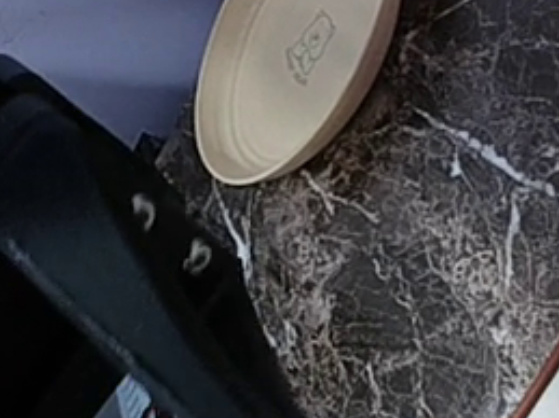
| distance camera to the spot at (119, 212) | 11 cm. |
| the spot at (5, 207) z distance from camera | 11 cm. |
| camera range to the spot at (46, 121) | 12 cm. |
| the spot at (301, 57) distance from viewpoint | 45 cm. |
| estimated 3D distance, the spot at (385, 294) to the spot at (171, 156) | 31 cm. |
